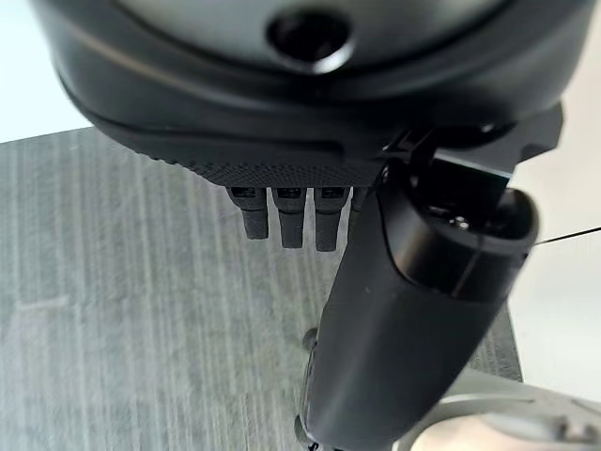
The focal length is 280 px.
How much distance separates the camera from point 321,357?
8.8 cm

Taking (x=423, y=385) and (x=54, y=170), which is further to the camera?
(x=54, y=170)

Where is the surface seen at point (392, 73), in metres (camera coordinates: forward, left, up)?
(0.045, -0.012, 0.026)

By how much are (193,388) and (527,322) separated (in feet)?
2.051

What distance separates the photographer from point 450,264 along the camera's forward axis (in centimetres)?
5.2

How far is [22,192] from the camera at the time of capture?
615 mm

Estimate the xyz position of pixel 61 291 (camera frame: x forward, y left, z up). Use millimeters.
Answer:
(589, 528, -114)

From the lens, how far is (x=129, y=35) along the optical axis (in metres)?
0.041

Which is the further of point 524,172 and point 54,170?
point 54,170

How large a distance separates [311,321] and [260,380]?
151 millimetres

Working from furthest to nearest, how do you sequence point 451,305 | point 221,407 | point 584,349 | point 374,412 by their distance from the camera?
1. point 221,407
2. point 584,349
3. point 374,412
4. point 451,305

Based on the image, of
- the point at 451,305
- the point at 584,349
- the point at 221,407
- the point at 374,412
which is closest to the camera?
the point at 451,305

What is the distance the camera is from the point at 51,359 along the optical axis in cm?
57.4

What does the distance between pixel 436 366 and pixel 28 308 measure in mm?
825

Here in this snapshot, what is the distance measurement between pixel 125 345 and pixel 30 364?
0.207 metres

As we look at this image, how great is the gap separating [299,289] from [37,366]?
56.3 centimetres

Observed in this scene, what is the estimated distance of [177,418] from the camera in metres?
0.558

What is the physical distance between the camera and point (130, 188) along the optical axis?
613 mm

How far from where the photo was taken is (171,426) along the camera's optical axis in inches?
21.91

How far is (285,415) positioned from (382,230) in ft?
1.996

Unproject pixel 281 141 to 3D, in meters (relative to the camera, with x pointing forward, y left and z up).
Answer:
(0.057, 0.007, 0.019)

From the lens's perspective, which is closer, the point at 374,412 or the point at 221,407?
the point at 374,412

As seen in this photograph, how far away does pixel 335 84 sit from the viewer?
1.86 inches
